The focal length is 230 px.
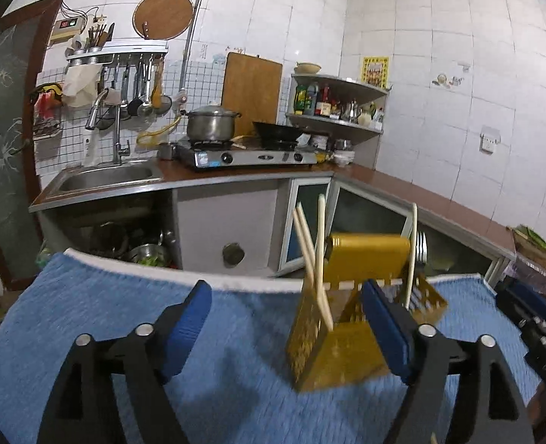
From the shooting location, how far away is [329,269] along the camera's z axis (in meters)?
0.228

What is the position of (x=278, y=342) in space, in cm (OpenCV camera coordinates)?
(0.6, 15.9, 28.1)

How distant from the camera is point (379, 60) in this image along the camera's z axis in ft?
4.597

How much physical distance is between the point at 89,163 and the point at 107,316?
1.111 m

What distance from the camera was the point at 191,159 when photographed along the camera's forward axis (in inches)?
37.62

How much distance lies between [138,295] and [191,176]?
662 millimetres

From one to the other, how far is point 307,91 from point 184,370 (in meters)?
1.788

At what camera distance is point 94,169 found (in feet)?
2.966

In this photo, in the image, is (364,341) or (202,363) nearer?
(364,341)

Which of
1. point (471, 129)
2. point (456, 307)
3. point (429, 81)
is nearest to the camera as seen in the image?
point (456, 307)

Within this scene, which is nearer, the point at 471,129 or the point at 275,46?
the point at 471,129

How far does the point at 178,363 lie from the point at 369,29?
2.284 meters

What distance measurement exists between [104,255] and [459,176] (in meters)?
2.179

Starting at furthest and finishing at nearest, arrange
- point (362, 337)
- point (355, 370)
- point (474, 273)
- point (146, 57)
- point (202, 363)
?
1. point (146, 57)
2. point (474, 273)
3. point (202, 363)
4. point (355, 370)
5. point (362, 337)

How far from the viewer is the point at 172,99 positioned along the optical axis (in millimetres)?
1128

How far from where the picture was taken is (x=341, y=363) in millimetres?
191

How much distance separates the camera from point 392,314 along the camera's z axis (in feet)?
0.253

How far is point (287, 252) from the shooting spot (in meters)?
1.402

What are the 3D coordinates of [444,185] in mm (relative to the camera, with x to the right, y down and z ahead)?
(1142, -250, 1251)

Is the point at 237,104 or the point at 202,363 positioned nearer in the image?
the point at 202,363

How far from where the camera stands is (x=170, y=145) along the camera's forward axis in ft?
3.777

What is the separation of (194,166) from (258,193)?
35.9cm

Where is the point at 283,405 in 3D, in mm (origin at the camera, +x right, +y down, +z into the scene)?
(8, 200, 198)
